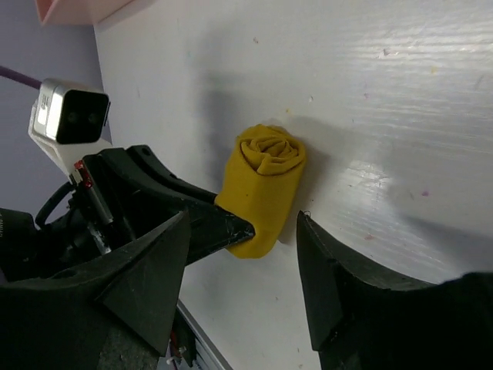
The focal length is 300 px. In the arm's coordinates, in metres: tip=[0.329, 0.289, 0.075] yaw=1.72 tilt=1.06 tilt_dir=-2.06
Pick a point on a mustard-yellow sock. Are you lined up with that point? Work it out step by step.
Mustard-yellow sock: pixel (266, 163)
Spot straight below the gripper: (328, 195)
Gap right in the image ≈ -0.016 m
Gap up in the image ≈ 0.022 m
Image right, in the arm's axes = (cos(yaw), sin(yaw)) = (cos(1.72), sin(1.72)) = (-0.149, 0.989)
Image up, in the arm's axes = (-sin(yaw), cos(yaw)) = (-0.989, -0.149)
Move = gap right * image right + gap up * image up = -0.016 * (-0.149, 0.989) + 0.022 * (-0.989, -0.149) = (-0.019, -0.019) m
Target = tip + move = (0.329, 0.289) + (-0.019, -0.019) = (0.310, 0.270) m
Distance to move = sqrt((-0.019)^2 + (-0.019)^2) = 0.027 m
Lined up (within 0.02 m)? 0.027 >= 0.02, so no
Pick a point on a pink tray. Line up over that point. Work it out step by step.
Pink tray: pixel (57, 11)
Spot straight below the gripper: (328, 195)
Gap right in the image ≈ -0.400 m
Gap up in the image ≈ 0.153 m
Image right, in the arm's axes = (cos(yaw), sin(yaw)) = (cos(1.72), sin(1.72)) = (-0.149, 0.989)
Image up, in the arm's axes = (-sin(yaw), cos(yaw)) = (-0.989, -0.149)
Move = gap right * image right + gap up * image up = -0.400 * (-0.149, 0.989) + 0.153 * (-0.989, -0.149) = (-0.092, -0.418) m
Target = tip + move = (0.329, 0.289) + (-0.092, -0.418) = (0.237, -0.129) m
Distance to move = sqrt((-0.092)^2 + (-0.418)^2) = 0.428 m
Lined up already (within 0.02 m)? 0.428 >= 0.02, so no
